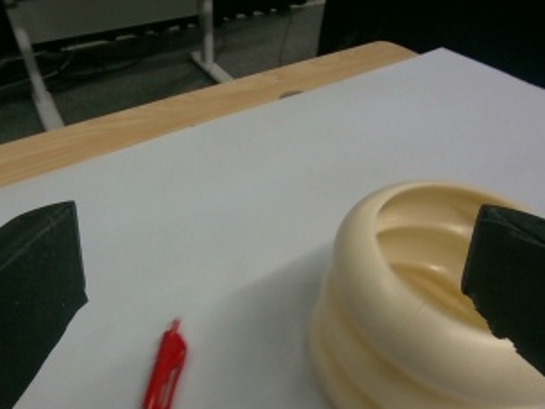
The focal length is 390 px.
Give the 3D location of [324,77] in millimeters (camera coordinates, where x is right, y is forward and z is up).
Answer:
(68, 523, 169)

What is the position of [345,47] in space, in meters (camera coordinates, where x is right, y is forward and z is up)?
(0.270, 1.469, 0.586)

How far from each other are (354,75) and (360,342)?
442 millimetres

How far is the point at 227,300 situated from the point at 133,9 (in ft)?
5.466

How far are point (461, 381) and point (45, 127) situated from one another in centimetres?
156.5

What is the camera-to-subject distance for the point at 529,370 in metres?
0.137

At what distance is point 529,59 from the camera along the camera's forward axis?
83.7 cm

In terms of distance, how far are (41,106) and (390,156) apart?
4.938 feet

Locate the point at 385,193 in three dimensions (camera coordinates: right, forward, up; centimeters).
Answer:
(5.1, 18.4, 0.5)

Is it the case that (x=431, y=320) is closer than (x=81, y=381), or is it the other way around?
(x=431, y=320)

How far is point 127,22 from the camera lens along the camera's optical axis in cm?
157.9

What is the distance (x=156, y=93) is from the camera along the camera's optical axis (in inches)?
63.43

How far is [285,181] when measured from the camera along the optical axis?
0.338 meters

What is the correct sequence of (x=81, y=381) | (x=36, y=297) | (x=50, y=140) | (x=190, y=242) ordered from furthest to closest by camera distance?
(x=50, y=140), (x=190, y=242), (x=81, y=381), (x=36, y=297)

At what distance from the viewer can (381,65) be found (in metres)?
0.563

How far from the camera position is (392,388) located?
15.9 cm

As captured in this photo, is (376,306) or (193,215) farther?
(193,215)

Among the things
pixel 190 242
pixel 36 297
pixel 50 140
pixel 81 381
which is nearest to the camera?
pixel 36 297

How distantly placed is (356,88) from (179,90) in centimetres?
132.1

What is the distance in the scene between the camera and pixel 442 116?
1.429 ft

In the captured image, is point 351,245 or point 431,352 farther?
point 351,245

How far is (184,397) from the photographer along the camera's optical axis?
20.3cm

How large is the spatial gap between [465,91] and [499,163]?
13.8 centimetres
